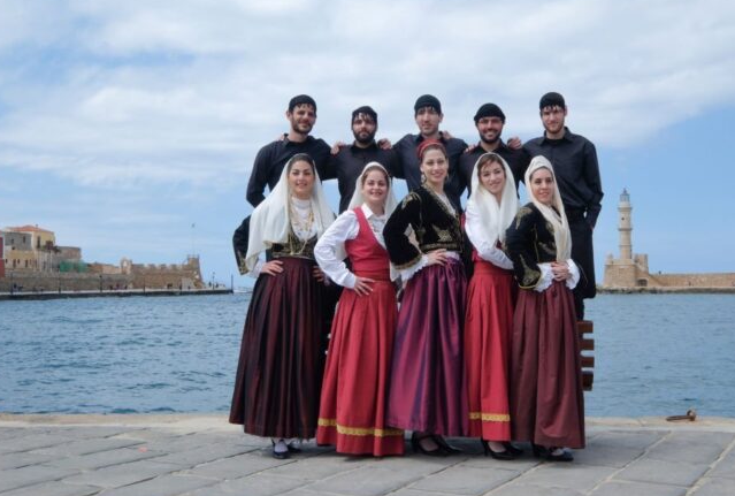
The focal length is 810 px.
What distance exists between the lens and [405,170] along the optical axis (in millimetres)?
5107

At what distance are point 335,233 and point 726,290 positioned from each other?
78983 millimetres

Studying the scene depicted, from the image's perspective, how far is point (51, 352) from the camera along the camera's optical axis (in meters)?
26.5

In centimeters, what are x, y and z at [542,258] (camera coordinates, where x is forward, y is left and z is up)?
(418, -90, -5)

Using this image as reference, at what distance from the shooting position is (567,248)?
4253mm

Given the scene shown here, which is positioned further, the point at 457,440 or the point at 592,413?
the point at 592,413

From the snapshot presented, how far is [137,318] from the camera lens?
46.6 meters

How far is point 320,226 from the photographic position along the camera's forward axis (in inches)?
179

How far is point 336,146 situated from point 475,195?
3.74 feet

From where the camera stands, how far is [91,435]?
16.0 ft

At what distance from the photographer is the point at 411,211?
4244mm

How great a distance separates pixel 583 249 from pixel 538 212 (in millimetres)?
726

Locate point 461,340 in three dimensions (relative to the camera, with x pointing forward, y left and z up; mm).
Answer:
(4245, -494, -481)

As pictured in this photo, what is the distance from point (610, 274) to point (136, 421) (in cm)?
7324

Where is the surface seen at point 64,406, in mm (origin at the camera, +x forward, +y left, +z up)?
(15298, 5623, -2951)

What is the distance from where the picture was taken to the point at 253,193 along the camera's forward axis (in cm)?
516

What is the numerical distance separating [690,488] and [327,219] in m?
2.32

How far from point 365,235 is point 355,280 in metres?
0.25

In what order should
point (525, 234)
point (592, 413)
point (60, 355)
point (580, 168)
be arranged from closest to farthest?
point (525, 234) → point (580, 168) → point (592, 413) → point (60, 355)

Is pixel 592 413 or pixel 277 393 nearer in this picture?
pixel 277 393

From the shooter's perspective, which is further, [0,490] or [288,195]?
[288,195]

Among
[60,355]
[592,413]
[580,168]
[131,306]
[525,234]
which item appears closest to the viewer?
[525,234]

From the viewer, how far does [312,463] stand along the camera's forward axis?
4111mm
